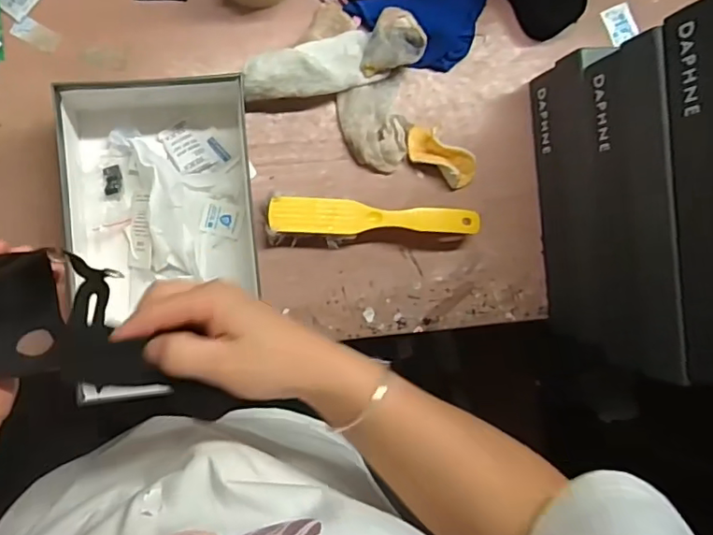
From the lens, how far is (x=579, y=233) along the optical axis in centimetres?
61.9

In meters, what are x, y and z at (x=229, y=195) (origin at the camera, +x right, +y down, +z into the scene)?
(-0.137, -0.077, 0.582)

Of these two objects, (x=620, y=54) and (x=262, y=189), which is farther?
(x=262, y=189)

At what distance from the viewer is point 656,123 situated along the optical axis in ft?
1.70

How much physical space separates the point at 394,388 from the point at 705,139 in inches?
12.25

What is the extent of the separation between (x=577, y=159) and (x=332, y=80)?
0.26 meters

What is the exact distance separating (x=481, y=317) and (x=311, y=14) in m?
0.39

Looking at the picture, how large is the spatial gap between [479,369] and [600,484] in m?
0.81

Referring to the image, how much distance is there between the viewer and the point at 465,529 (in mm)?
368

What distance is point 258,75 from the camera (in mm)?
555

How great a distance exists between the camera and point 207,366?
12.14 inches

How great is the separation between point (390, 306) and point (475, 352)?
0.56 meters

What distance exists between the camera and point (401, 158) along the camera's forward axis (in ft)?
2.09

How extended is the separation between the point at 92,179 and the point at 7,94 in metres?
0.13

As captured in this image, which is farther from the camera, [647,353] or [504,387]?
[504,387]

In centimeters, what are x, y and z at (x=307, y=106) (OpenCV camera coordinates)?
(-5.6, -17.8, 61.2)

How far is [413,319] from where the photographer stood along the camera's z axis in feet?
2.15

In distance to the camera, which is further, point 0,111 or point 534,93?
point 534,93

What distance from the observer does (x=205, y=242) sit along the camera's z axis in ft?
1.85

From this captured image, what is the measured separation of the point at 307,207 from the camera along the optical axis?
59.3 cm

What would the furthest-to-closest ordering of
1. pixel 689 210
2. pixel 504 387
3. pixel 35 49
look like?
pixel 504 387, pixel 35 49, pixel 689 210

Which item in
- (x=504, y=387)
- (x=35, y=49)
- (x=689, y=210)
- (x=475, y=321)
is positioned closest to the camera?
(x=689, y=210)

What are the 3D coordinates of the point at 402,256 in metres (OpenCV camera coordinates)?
(0.047, -0.013, 0.647)
